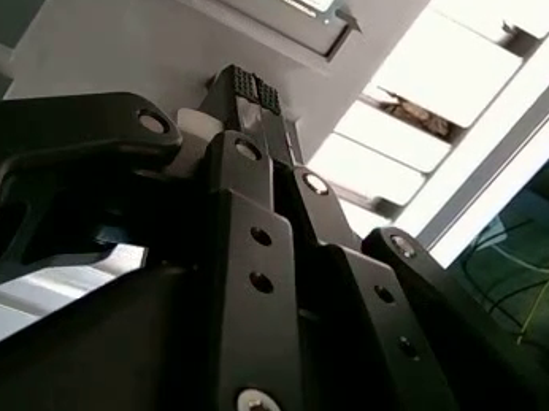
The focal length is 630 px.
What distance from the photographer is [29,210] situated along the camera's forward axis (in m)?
0.096

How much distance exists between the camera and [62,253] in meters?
0.106

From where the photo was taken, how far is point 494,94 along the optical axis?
0.234 metres

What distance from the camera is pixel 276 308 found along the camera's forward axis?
0.274 ft

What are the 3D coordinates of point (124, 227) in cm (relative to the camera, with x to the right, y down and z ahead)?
(-2.7, 0.4, 11.1)

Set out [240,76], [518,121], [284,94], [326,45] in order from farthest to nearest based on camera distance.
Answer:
[518,121]
[284,94]
[326,45]
[240,76]

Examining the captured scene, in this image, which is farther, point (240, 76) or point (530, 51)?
point (530, 51)

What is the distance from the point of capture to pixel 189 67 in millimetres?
208

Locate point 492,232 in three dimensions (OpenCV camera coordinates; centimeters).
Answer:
(44.7, 5.3, 136.1)

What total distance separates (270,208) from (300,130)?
0.118 meters

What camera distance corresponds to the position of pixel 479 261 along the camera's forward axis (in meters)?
1.433

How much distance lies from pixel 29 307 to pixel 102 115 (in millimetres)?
200

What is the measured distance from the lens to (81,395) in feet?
0.216

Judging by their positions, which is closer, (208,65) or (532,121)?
(208,65)

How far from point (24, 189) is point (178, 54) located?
123 mm

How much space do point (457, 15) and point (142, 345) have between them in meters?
0.179

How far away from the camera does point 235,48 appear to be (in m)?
0.206

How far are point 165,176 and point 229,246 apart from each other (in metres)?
0.028

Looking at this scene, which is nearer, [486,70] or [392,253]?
[392,253]

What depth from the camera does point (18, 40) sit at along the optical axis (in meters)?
0.163

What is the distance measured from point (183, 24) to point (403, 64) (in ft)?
0.259

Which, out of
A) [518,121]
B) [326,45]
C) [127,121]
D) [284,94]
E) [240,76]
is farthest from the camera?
[518,121]

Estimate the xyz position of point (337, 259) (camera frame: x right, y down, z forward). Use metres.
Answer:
(0.010, 0.009, 0.106)
